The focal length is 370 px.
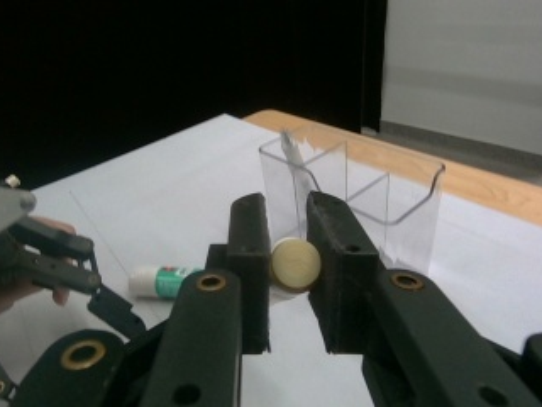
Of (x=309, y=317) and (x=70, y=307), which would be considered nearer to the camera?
(x=309, y=317)

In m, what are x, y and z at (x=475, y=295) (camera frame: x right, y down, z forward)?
(0.150, 0.068, 0.278)

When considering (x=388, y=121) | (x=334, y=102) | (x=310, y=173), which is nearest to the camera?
(x=310, y=173)

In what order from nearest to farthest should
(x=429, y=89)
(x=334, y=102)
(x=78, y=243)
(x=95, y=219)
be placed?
(x=78, y=243), (x=95, y=219), (x=334, y=102), (x=429, y=89)

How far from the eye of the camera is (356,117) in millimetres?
1405

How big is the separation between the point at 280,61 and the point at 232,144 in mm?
946

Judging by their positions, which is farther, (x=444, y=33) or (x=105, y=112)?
(x=444, y=33)

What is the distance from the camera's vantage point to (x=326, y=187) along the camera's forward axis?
30.7 centimetres

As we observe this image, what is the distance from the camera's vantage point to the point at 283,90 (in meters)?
1.47

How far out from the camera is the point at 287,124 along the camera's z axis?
2.140ft

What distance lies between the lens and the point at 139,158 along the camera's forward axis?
1.832ft

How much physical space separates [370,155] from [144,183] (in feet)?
1.04

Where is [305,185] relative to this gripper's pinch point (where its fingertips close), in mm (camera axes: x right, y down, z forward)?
(21, -19, 156)

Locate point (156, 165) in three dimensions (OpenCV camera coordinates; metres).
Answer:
(-0.167, -0.056, 0.529)

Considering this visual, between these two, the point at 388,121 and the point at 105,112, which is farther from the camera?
the point at 388,121

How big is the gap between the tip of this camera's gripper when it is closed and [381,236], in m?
0.14

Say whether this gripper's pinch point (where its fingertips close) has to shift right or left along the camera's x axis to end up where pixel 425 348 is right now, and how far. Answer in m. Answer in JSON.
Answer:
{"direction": "right", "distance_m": 0.019}

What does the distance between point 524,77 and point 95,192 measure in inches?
61.68

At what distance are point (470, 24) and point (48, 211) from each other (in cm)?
162.0

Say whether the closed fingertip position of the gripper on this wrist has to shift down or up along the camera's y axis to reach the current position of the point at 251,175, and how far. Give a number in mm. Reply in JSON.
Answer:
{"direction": "up", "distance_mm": 42}

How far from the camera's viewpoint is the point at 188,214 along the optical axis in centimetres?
41.5

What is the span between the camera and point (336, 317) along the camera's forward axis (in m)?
0.08

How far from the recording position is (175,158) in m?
0.54

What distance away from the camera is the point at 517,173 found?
1548 millimetres

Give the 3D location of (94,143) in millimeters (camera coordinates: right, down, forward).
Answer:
(-497, -169, 1007)

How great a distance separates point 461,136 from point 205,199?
159.2cm

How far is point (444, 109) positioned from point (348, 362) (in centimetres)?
170.6
